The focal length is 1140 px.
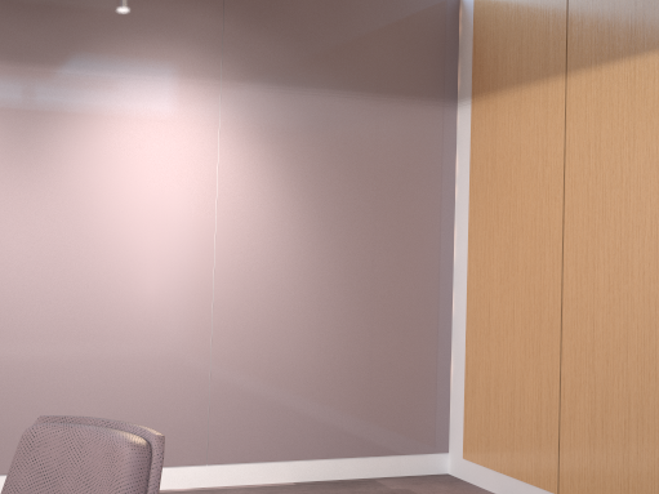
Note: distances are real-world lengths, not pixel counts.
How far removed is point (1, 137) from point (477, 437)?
3235mm

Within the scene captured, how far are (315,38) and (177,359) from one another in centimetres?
207

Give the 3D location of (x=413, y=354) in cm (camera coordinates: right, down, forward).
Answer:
(52, 66, 714)

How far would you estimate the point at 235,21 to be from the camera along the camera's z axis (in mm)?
6710

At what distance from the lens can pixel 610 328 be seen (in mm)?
5622

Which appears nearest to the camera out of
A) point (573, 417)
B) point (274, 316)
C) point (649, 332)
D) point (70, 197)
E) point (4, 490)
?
point (4, 490)

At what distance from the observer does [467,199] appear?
7.08m

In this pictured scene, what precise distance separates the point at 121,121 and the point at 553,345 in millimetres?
2697

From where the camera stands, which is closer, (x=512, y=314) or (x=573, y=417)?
(x=573, y=417)

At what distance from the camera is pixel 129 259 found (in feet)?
21.3

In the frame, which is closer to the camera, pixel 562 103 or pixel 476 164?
pixel 562 103

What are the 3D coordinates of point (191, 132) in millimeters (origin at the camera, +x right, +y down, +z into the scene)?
(-796, -665, 6622)

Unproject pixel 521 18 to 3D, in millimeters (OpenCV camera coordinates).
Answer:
(1108, -1316, 6495)

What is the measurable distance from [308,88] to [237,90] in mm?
444

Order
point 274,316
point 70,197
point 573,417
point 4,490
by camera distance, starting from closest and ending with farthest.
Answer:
point 4,490
point 573,417
point 70,197
point 274,316

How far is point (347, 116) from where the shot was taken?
697 cm

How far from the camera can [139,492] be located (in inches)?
103

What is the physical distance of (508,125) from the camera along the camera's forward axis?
6607mm

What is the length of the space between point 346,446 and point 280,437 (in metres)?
0.43

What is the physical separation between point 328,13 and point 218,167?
1.17 m

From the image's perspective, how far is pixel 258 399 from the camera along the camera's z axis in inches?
267

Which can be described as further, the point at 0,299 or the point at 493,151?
the point at 493,151

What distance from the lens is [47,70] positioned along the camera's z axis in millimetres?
6333
